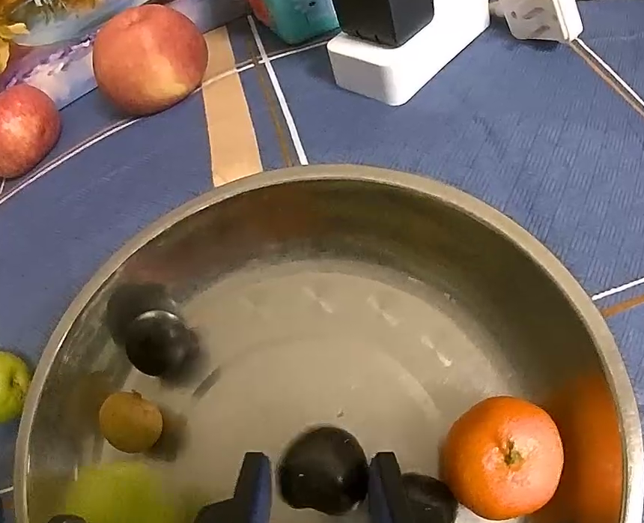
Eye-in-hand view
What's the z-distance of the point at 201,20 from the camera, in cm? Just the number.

32.6

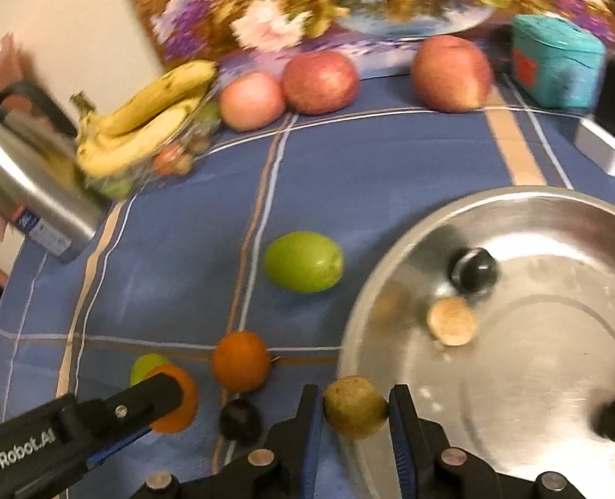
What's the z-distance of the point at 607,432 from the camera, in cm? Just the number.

9.8

